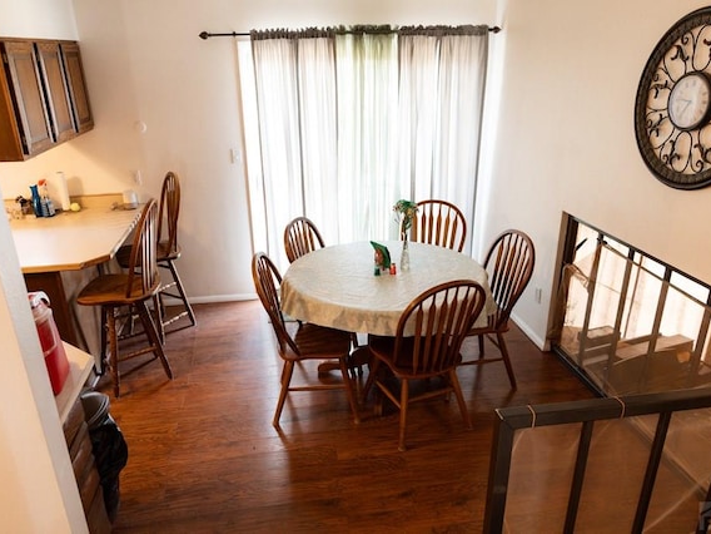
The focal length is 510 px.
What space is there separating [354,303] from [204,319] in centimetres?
194

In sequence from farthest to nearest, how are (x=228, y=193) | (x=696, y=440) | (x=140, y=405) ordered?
(x=228, y=193), (x=140, y=405), (x=696, y=440)

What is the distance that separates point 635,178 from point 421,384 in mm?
1642

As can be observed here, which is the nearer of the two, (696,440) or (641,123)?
(696,440)

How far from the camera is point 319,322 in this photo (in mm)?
2724

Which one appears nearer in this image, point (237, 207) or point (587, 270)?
point (587, 270)

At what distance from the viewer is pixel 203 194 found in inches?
163

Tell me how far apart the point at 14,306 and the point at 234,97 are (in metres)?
2.95

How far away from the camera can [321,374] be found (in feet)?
11.0

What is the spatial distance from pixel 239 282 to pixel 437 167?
6.34ft

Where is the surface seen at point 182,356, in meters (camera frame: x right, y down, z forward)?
(-1.23, 0.63, 3.63)

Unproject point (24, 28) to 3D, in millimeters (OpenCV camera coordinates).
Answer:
(-1936, -1394, 2981)

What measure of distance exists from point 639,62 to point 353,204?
2271mm

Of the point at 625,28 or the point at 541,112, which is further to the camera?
the point at 541,112

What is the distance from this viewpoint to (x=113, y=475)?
7.09ft

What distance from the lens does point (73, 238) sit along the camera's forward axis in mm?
3201

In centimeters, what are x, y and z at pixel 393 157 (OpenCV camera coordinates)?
(31, -88, 414)

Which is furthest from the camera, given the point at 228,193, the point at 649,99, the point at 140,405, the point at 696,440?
the point at 228,193

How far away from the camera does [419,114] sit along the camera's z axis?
405 centimetres

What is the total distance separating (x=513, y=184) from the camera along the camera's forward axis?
3.90 m

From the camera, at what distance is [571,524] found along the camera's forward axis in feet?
4.35

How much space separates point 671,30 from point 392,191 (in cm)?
229

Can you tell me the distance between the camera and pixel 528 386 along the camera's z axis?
3.26 metres
